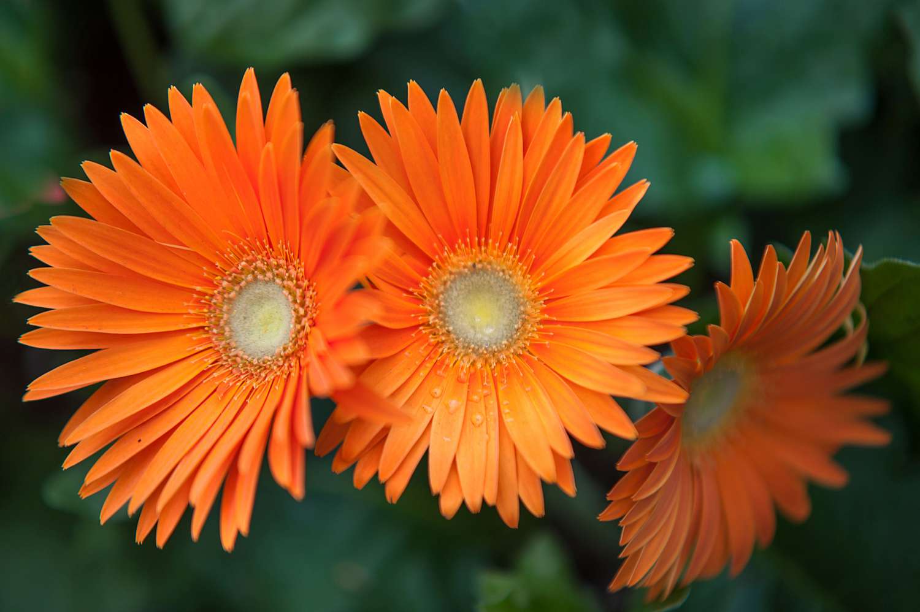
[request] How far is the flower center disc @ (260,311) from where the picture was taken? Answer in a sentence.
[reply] I'd say 23.4cm.
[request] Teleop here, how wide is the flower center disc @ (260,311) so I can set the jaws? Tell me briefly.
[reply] Just about 2.8cm.
